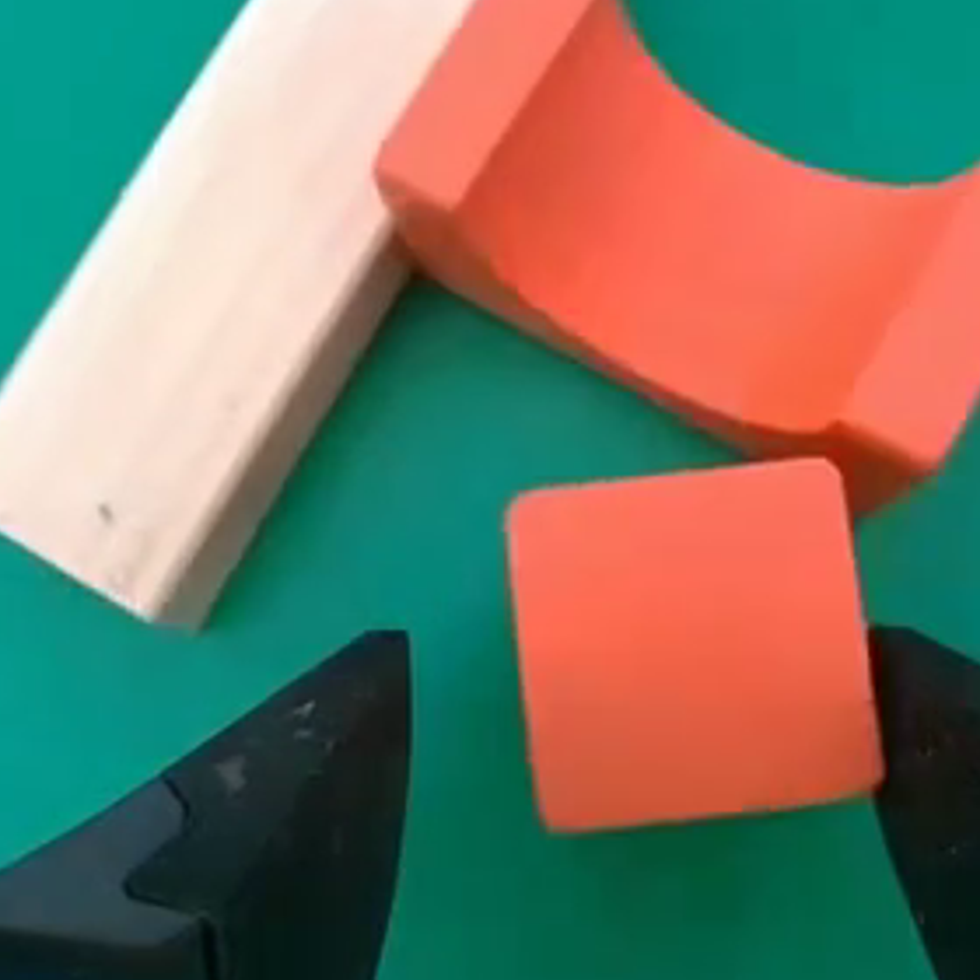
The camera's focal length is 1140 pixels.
Which direction, left or right, would the pale wood bar need to go to end up on the other side of the red cube at (691, 638) as seen by the camera?
right
Dragging the pale wood bar to the left in the image: toward the centre or away from the centre?
away from the centre
A vertical line starts at the photo's centre and slides sideways. To cross the red arch before reaching a side edge, which way should it slide, left or right?
right
